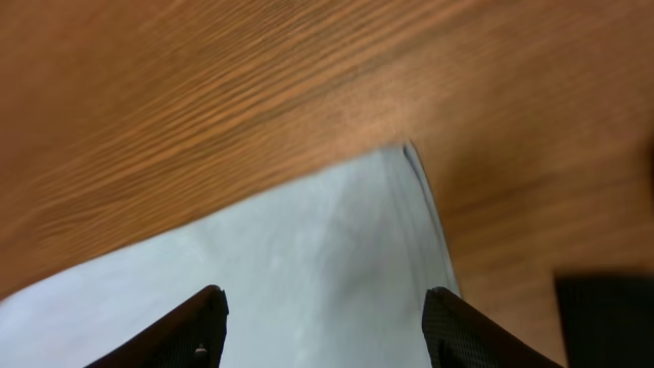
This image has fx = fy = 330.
Operator: How far in front of the tool tip does the grey garment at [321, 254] sit along the approach axis, ignoring sideways offset? Round it.
Robot: Approx. 8 cm.
Operator: pointing line of jaws within 2 cm of the grey garment
Reply YES or NO.
Robot: NO
